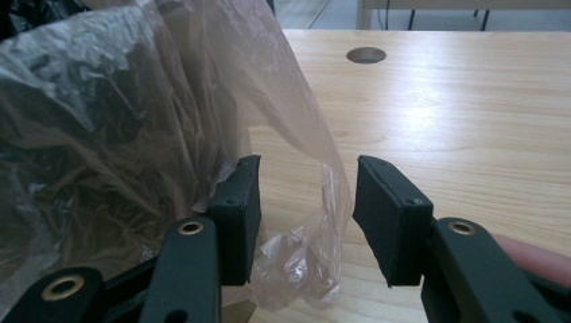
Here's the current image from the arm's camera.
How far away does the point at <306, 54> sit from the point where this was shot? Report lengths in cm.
40 centimetres
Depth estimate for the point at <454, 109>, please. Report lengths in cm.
28 centimetres
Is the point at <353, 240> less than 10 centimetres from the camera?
no
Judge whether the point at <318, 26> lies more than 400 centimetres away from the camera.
no
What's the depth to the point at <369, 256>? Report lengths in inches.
7 inches
